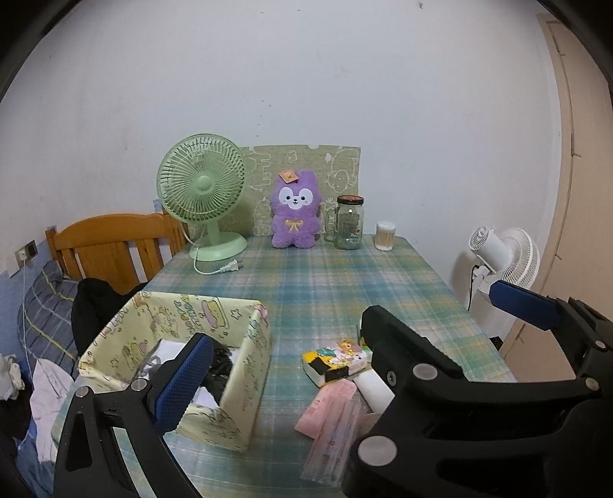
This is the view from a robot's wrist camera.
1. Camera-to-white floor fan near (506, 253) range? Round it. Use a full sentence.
Looking through the camera, the white floor fan near (506, 253) is about 57 centimetres away.
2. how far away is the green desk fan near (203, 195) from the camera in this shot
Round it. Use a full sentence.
The range from the camera to the green desk fan near (203, 195) is 47 centimetres.
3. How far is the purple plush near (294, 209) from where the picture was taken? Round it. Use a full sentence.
The purple plush near (294, 209) lies at roughly 61 centimetres from the camera.
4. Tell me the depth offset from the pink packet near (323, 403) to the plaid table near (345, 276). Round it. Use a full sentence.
The difference in camera distance, the plaid table near (345, 276) minus the pink packet near (323, 403), is 28 centimetres.
